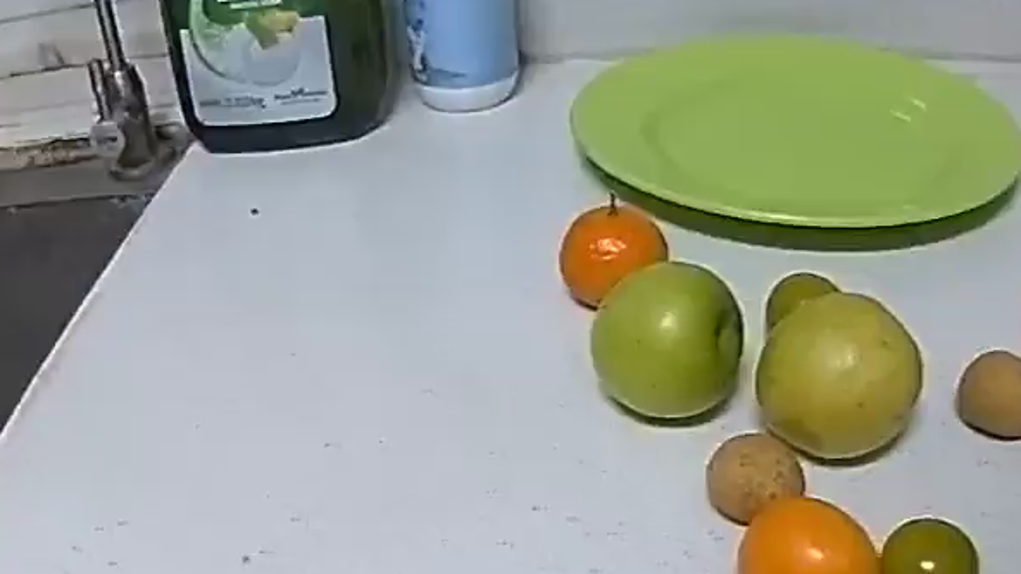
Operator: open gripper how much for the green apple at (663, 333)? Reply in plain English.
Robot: To grasp the green apple at (663, 333), the gripper must open about 0.048 meters.
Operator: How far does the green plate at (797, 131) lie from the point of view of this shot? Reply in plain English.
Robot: The depth of the green plate at (797, 131) is 0.520 meters.
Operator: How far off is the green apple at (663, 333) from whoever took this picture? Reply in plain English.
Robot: The green apple at (663, 333) lies at roughly 0.322 meters from the camera.
